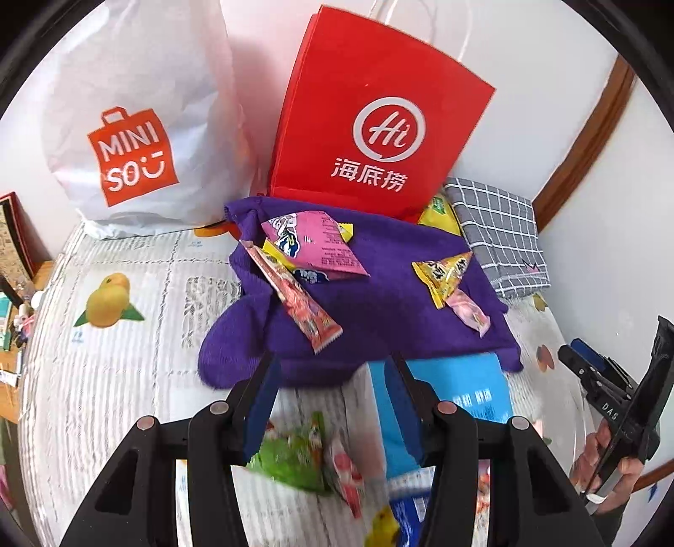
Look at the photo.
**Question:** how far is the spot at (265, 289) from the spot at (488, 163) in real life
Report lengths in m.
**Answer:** 0.507 meters

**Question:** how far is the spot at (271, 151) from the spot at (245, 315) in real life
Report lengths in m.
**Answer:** 0.268 meters

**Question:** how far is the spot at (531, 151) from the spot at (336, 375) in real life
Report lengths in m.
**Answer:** 0.623 meters

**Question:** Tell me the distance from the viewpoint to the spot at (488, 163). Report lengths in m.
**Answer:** 0.417 meters

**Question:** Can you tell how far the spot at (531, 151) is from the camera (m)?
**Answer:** 0.391 meters

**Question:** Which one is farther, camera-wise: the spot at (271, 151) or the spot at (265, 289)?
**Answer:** The spot at (271, 151)

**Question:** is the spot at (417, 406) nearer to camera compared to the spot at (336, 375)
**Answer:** Yes

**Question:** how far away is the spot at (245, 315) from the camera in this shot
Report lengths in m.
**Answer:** 0.193 meters

